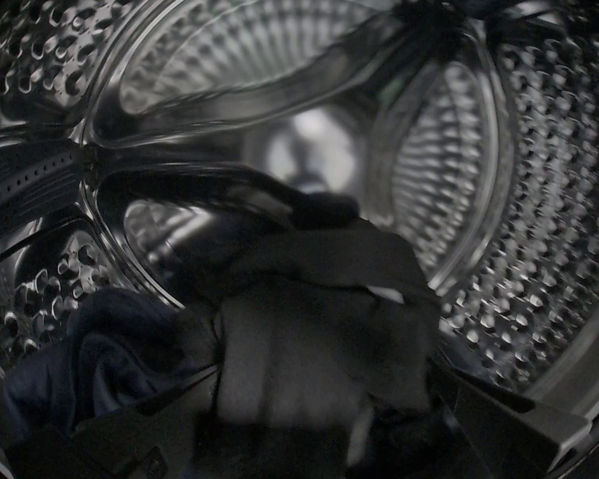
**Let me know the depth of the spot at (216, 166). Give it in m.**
The spot at (216, 166) sits 0.168 meters from the camera.

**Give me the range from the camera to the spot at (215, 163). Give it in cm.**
The distance from the camera to the spot at (215, 163) is 16.8 centimeters.

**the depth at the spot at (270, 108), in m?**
The camera is separated from the spot at (270, 108) by 0.147 meters.

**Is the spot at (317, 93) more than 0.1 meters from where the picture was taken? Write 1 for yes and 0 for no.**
1

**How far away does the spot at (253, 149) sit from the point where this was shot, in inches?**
The spot at (253, 149) is at a depth of 6.3 inches.

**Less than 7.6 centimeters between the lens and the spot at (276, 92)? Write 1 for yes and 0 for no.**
0

